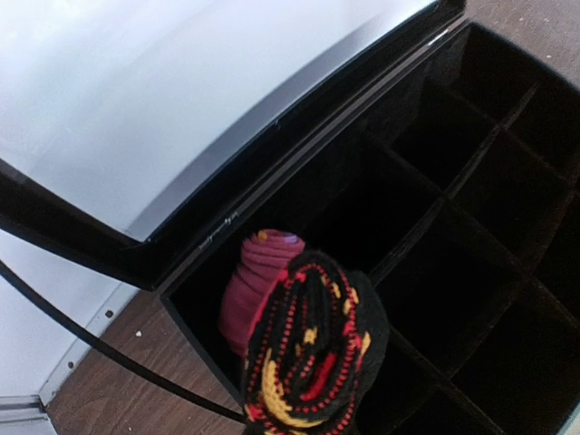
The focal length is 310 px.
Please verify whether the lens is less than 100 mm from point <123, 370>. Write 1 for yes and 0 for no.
0
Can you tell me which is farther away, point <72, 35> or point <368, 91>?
point <368, 91>
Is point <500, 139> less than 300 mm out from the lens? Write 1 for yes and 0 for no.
1
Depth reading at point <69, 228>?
116 mm
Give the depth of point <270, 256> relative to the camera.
179 mm
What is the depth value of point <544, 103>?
199 mm
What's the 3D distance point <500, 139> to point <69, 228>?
283 mm
